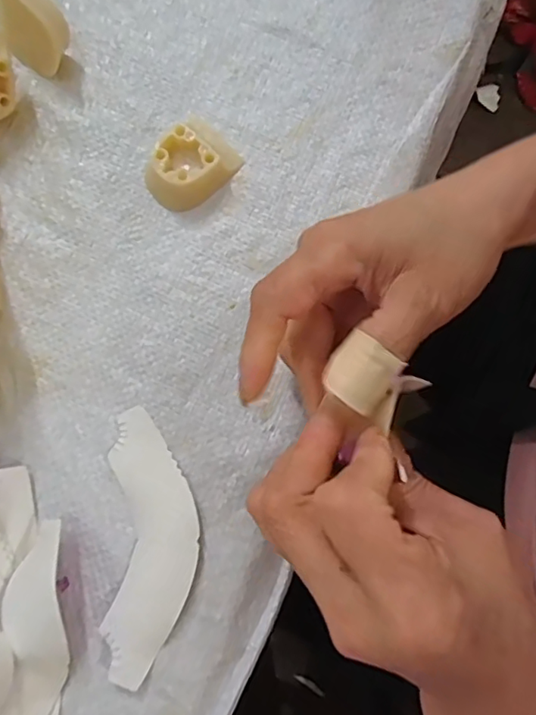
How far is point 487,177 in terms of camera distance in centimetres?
21.4

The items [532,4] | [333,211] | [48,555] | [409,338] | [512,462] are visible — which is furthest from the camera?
[532,4]

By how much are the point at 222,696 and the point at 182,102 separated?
0.965 feet

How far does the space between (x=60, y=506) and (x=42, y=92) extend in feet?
0.716

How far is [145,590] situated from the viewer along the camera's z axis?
257 mm

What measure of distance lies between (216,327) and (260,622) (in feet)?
0.470

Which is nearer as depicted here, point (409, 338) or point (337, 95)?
point (409, 338)

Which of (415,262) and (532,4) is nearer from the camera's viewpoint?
(415,262)

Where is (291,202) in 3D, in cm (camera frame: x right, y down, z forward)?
(1.2, -8.1, 28.2)

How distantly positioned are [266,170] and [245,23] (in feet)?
0.290

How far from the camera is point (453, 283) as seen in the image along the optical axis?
20.2 cm

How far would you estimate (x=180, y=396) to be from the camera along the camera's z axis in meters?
0.271

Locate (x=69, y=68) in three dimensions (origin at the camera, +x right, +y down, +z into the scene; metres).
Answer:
(-0.111, -0.161, 0.295)

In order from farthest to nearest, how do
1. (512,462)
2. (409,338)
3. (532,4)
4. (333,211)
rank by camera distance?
(532,4), (512,462), (333,211), (409,338)

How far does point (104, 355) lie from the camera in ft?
0.903

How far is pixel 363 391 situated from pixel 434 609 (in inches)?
2.71

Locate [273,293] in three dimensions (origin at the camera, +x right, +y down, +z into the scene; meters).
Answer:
(0.002, -0.023, 0.197)

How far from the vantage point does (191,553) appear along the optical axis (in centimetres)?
25.8

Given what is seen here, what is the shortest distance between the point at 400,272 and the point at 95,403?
0.528ft

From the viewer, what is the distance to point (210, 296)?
277 mm

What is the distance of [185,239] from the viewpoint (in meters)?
0.282

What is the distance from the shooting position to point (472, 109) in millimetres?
1021

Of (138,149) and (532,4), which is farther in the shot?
(532,4)
